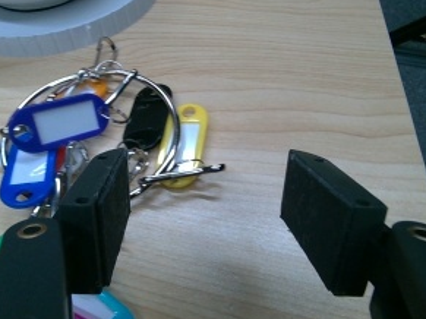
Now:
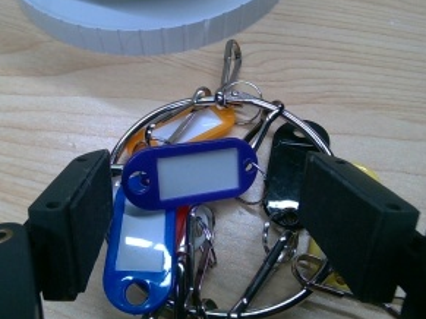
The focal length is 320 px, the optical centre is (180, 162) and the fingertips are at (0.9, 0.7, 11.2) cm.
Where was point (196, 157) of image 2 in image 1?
[62, 109]
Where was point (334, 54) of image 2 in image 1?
[185, 41]
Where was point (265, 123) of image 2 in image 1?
[122, 85]
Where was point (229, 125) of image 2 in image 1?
[101, 93]
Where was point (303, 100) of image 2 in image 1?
[161, 73]
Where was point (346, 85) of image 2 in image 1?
[192, 60]
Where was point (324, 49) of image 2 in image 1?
[178, 38]
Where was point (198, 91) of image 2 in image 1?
[79, 71]
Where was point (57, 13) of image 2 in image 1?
out of view
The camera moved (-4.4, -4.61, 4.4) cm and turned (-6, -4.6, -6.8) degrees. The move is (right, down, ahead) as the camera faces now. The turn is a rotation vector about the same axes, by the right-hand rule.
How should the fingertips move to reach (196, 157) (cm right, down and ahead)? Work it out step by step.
Same point in image 1: (62, 109)
Lens distortion: small
With the camera's turn undone = (62, 109) rotated by (6, 4.6, 6.8) degrees = (97, 63)
Parallax in x = 97 − 196 = -99 px
Pixels from centre = 97 − 180 = -83 px
Depth = (focal length × move right − pixels from centre × move ahead) / parallax = (320 × (-4.4) − (-83) × 4.4) / (-99) = (-1408 − (-365.2)) / (-99) = -1042.8 / (-99) = 10.5 cm
Right of the camera = (x − centre x) × depth / focal length = (196 − 180) × 10.5 / 320 = 0.5 cm
Down from the camera = (y − centre y) × depth / focal length = (157 − 162) × 10.5 / 320 = -0.2 cm
Offset = (right, down, depth) − fingertips = (0.5, -0.2, 10.5) − (0.9, 0.7, 11.2) = (-0.4, -0.9, -0.7) cm
Between the fingers? yes
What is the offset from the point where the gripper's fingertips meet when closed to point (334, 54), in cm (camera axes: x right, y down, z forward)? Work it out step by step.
Same point in image 1: (185, 41)
Lens distortion: small
With the camera's turn undone = (185, 41) rotated by (6, 4.6, 6.8) degrees = (229, 3)
Parallax in x = 229 − 334 = -105 px
Pixels from centre = 229 − 180 = 49 px
Depth = (focal length × move right − pixels from centre × move ahead) / parallax = (320 × (-4.4) − 49 × 4.4) / (-105) = (-1408 − 215.6) / (-105) = -1623.6 / (-105) = 15.5 cm
Right of the camera = (x − centre x) × depth / focal length = (334 − 180) × 15.5 / 320 = 7.5 cm
Down from the camera = (y − centre y) × depth / focal length = (54 − 162) × 15.5 / 320 = -5.2 cm
Offset = (right, down, depth) − fingertips = (7.5, -5.2, 15.5) − (0.9, 0.7, 11.2) = (6.6, -5.9, 4.3) cm
Between the fingers? no
